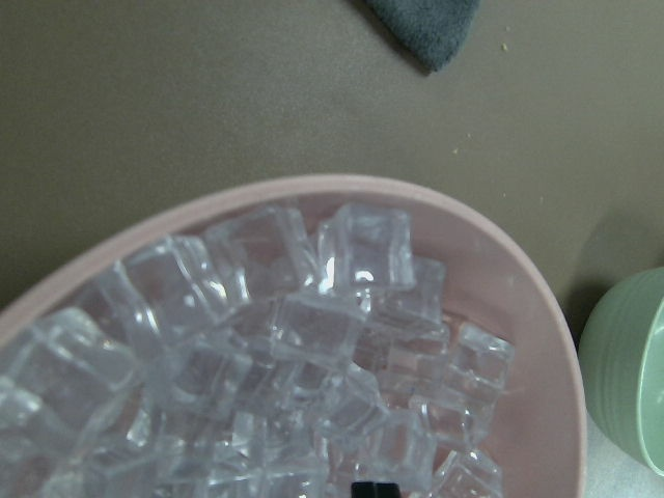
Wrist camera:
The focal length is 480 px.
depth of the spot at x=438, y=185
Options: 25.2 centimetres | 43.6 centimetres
25.2 centimetres
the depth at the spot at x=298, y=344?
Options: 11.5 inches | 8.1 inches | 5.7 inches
5.7 inches
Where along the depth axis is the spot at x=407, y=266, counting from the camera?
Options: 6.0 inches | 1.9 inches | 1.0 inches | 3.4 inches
6.0 inches
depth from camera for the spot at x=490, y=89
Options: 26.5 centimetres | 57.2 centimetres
26.5 centimetres
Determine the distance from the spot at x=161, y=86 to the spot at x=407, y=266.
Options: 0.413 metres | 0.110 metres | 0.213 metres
0.110 metres
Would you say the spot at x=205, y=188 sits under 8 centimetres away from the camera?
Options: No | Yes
No
